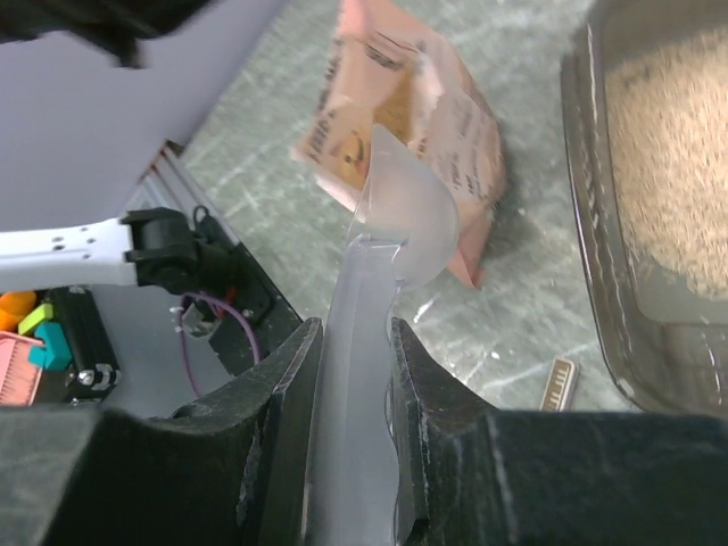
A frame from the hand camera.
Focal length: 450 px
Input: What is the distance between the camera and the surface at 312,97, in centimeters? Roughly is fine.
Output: It's about 62 cm away.
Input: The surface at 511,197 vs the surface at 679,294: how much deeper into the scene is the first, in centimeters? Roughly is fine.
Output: About 9 cm further away.
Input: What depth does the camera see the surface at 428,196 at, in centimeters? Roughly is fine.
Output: I'd estimate 19 cm.
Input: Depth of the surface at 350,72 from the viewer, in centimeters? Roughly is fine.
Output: I'd estimate 27 cm.
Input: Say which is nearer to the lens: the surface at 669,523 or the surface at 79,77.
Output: Closer: the surface at 669,523
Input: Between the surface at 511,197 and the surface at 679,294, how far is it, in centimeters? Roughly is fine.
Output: My estimate is 17 cm.
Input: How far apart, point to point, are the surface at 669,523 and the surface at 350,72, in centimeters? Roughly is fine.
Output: Around 28 cm.
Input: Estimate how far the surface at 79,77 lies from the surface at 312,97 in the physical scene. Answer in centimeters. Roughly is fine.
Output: Roughly 33 cm in a straight line.
